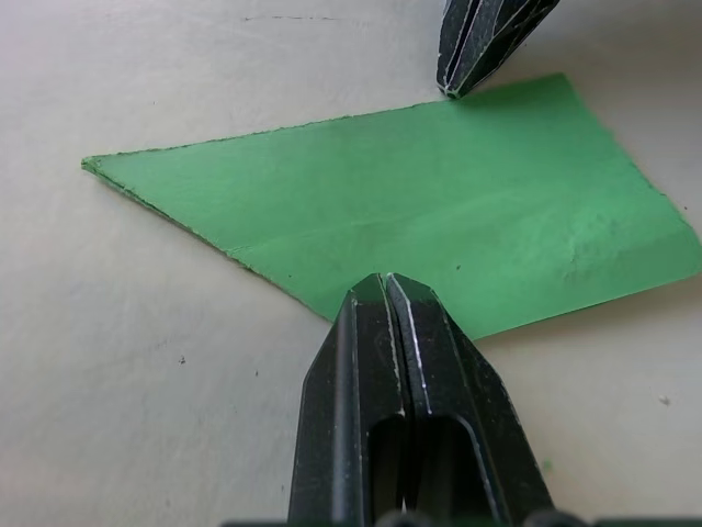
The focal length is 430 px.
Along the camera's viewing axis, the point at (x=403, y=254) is 11 centimeters out.
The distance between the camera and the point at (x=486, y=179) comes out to 12 centimeters.
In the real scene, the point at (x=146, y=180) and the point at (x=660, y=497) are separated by 14 centimeters, point to point.
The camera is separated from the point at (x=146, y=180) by 11 centimeters.
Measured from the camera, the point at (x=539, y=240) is 11 centimeters away.
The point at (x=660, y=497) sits 9 centimeters from the camera.
